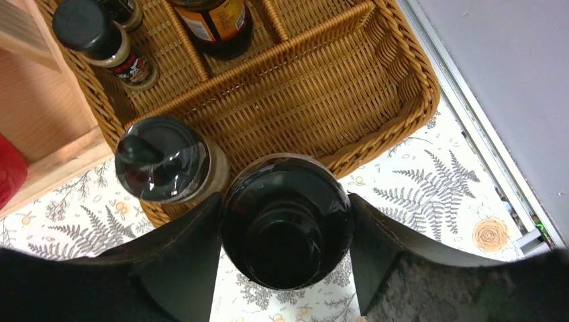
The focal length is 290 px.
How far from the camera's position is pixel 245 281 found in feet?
1.053

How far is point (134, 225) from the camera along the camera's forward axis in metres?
0.322

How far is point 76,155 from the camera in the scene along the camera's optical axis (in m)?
0.271

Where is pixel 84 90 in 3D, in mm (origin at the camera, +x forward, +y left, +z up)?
(263, 184, 67)

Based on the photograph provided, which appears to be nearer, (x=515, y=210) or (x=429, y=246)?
(x=429, y=246)

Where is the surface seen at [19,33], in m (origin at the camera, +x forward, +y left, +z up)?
(0.247, 0.229, 0.112)

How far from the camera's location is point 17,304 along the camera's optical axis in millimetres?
38

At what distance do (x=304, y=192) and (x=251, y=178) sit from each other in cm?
2.2

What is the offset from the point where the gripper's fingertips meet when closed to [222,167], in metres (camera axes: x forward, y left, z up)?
(0.116, 0.058, 0.015)

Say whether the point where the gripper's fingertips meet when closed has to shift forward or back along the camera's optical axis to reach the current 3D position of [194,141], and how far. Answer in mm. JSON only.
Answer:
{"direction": "forward", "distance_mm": 56}

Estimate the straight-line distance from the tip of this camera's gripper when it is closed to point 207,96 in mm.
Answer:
178

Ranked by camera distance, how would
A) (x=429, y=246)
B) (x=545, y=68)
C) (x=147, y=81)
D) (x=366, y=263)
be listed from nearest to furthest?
(x=429, y=246)
(x=366, y=263)
(x=545, y=68)
(x=147, y=81)

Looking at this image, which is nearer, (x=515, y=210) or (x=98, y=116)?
(x=98, y=116)

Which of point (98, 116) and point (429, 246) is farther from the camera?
point (98, 116)

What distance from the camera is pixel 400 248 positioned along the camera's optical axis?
7.8cm

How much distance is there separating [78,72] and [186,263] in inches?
10.40

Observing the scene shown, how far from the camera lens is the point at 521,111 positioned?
29.2cm

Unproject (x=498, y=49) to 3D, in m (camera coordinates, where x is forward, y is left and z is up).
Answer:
(0.277, -0.204, 0.110)

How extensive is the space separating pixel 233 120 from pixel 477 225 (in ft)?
0.964

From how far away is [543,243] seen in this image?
32.4 centimetres

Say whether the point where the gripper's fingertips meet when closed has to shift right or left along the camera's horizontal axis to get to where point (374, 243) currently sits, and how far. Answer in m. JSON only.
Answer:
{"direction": "right", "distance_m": 0.031}

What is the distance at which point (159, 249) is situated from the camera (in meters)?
0.077

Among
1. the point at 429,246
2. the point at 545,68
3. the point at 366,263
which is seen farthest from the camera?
the point at 545,68

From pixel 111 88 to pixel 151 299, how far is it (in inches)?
11.28

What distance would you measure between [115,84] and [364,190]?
0.289 meters

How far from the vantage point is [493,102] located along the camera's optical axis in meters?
0.315

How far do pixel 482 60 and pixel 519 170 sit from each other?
128 mm
